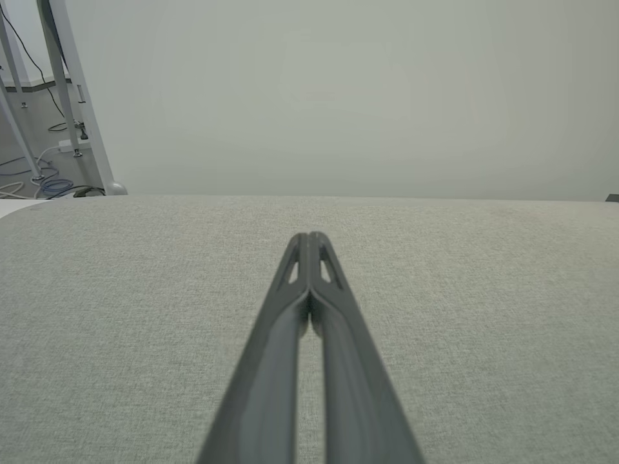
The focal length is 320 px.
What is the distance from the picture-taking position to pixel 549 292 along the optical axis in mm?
314

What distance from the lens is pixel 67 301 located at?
0.267m

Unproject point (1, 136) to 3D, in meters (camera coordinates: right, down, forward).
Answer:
(-1.717, -0.530, 1.602)

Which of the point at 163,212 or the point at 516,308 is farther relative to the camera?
the point at 163,212

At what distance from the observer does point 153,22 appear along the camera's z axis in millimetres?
515

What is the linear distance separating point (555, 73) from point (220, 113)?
637 mm

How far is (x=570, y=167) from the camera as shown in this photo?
68.6 centimetres

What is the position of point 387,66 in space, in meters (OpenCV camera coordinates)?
(0.142, -0.301, 0.564)

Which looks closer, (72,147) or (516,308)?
(516,308)

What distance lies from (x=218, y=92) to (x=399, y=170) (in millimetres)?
406

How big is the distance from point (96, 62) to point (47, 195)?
0.852 meters

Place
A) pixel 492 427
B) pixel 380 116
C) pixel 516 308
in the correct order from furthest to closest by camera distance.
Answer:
pixel 380 116 > pixel 516 308 > pixel 492 427

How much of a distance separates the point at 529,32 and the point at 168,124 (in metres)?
0.688

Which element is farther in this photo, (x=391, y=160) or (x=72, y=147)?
(x=72, y=147)

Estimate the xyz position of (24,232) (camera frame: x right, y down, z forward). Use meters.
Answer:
(-0.346, 0.001, 0.358)

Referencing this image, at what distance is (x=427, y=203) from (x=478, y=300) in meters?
0.214

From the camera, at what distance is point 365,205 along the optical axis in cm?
45.1

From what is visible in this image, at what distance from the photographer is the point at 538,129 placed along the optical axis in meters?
0.634

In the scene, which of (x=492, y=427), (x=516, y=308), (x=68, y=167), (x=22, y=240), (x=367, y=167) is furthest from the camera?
(x=68, y=167)

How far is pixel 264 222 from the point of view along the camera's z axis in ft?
1.280

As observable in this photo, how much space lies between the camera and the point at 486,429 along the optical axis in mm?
209

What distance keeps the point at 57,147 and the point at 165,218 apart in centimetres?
158.6

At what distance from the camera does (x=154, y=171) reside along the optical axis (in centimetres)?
68.2
